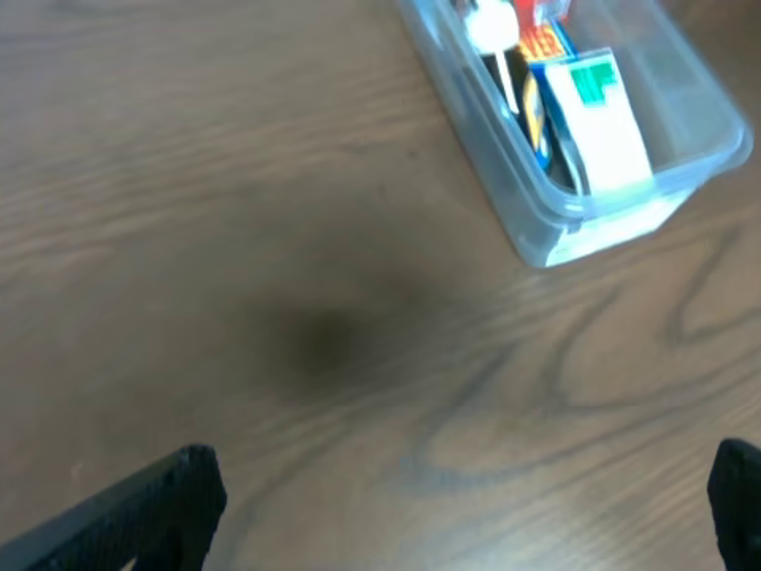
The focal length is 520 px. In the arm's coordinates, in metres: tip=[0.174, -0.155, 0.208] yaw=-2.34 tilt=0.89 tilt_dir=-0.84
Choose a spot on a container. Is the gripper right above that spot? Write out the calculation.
Container: at (562, 224)
Going straight down, the gripper lands at: (420, 506)
Gap right in the image ≈ 0.072 m
Gap up in the image ≈ 0.145 m
Image right, in the arm's axes = (cos(yaw), sin(yaw)) = (cos(-2.34), sin(-2.34)) = (-0.696, -0.718)
Image up, in the arm's axes = (-sin(yaw), cos(yaw)) = (0.718, -0.696)
Move = gap right × image right + gap up × image up = 0.072 × (-0.696, -0.718) + 0.145 × (0.718, -0.696) = (0.054, -0.153) m
Target = tip + move = (0.174, -0.155) + (0.054, -0.153) = (0.228, -0.308) m
Length of the move = √(0.054² + (-0.153)²) = 0.162 m
Lined up (within 0.02 m)? 0.162 ≥ 0.02, so no
